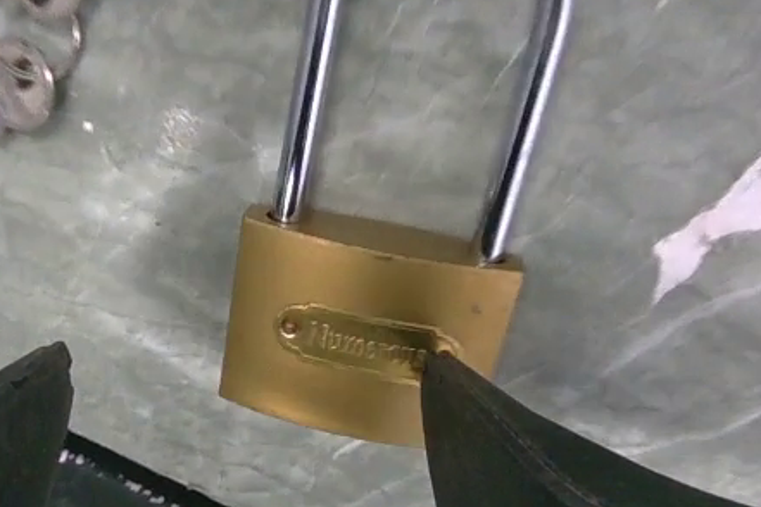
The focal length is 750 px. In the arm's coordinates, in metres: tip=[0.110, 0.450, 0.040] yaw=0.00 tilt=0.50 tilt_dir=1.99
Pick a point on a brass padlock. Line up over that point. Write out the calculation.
Brass padlock: at (361, 292)
Going straight down, the gripper lands at: (254, 339)
Error right in the picture ≈ 0.022 m
Error up in the picture ≈ 0.013 m
Picture right, in the arm's axes = (cos(yaw), sin(yaw)) = (cos(0.00), sin(0.00)) = (1.000, 0.000)
Picture up, in the arm's axes = (-sin(yaw), cos(yaw)) = (0.000, 1.000)
Move = error right × picture right + error up × picture up = 0.022 × (1.000, 0.000) + 0.013 × (0.000, 1.000) = (0.022, 0.013) m
New position = tip + move = (0.110, 0.450) + (0.022, 0.013) = (0.132, 0.463) m
Length of the move = √(0.022² + 0.013²) = 0.026 m
Lined up already (within 0.02 m)? 0.026 ≥ 0.02, so no
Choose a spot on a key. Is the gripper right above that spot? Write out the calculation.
Key: at (16, 106)
Going straight down, the gripper lands at: (254, 339)
Error right in the picture ≈ -0.053 m
Error up in the picture ≈ 0.046 m
Picture right, in the arm's axes = (cos(yaw), sin(yaw)) = (cos(0.00), sin(0.00)) = (1.000, 0.000)
Picture up, in the arm's axes = (-sin(yaw), cos(yaw)) = (0.000, 1.000)
Move = error right × picture right + error up × picture up = -0.053 × (1.000, 0.000) + 0.046 × (0.000, 1.000) = (-0.053, 0.046) m
New position = tip + move = (0.110, 0.450) + (-0.053, 0.046) = (0.057, 0.496) m
Length of the move = √((-0.053)² + 0.046²) = 0.070 m
Lined up (within 0.02 m)? 0.070 ≥ 0.02, so no
